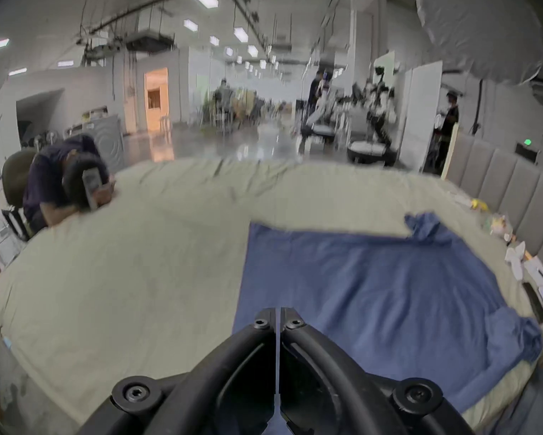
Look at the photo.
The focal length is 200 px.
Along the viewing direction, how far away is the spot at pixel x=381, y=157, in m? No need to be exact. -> 2.43
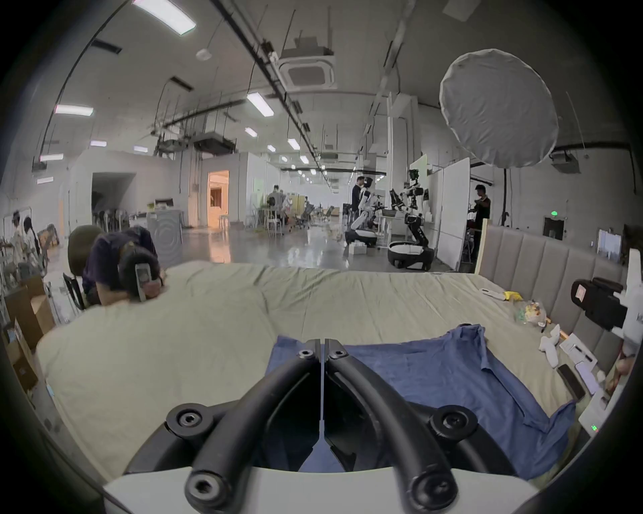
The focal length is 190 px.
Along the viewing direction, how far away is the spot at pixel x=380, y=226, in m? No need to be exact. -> 4.80
